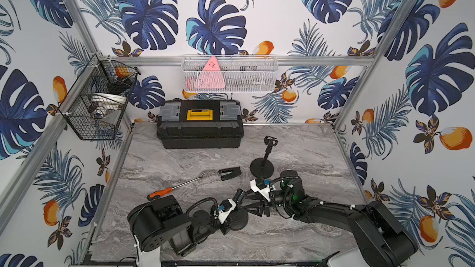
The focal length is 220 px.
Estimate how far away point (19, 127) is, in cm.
59.0
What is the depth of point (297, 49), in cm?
93.0
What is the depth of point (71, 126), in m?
0.749
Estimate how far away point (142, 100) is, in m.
1.154
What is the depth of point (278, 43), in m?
0.902
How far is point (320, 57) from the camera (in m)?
0.958
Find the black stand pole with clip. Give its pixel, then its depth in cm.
(271, 141), 89.1 cm
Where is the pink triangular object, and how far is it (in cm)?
(211, 76), 91.4 cm
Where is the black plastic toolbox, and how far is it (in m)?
(182, 123), 0.999 m
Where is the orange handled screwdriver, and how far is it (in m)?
(155, 193), 0.939 m
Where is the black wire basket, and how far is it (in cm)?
(93, 110), 84.8 cm
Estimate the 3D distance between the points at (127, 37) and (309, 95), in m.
0.887
